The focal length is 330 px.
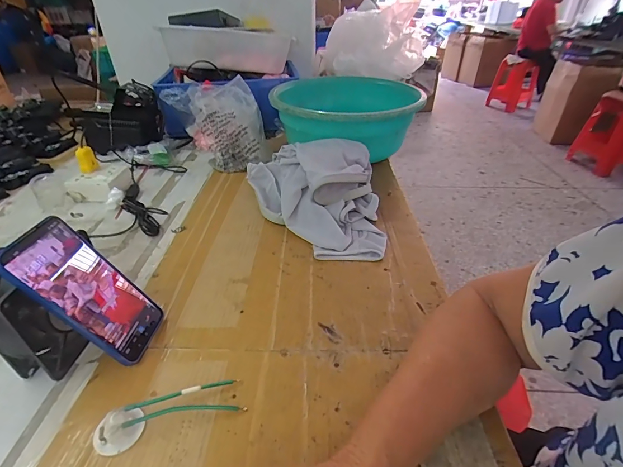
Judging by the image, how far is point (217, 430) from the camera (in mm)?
308

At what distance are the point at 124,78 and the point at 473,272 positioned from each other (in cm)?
181.4

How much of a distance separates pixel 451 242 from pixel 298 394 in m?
1.744

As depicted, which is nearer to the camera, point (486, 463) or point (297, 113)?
point (486, 463)

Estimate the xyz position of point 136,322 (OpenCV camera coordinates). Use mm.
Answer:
(-198, 101, 379)

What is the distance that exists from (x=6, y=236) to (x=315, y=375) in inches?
23.60

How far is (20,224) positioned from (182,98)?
0.465 metres

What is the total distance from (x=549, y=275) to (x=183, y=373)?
0.362 metres

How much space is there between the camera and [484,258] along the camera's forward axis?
173.3cm

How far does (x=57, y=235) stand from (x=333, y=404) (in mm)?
325

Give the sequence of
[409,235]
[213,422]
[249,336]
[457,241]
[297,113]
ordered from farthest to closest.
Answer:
[457,241], [297,113], [409,235], [249,336], [213,422]

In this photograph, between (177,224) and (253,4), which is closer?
(177,224)

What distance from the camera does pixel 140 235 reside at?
0.566 metres

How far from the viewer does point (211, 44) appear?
36.19 inches

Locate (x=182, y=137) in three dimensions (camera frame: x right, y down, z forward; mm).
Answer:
(-376, -278, 969)

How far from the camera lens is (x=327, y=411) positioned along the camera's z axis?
0.321 meters

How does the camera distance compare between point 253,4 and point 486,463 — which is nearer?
point 486,463

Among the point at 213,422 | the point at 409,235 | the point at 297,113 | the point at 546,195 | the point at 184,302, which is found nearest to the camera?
the point at 213,422

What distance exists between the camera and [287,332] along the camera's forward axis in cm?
39.7

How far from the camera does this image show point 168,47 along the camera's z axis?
37.73 inches

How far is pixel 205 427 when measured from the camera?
1.017 ft

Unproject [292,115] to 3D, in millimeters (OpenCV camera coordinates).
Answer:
(-41, -250, 708)

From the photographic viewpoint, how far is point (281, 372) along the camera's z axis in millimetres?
356
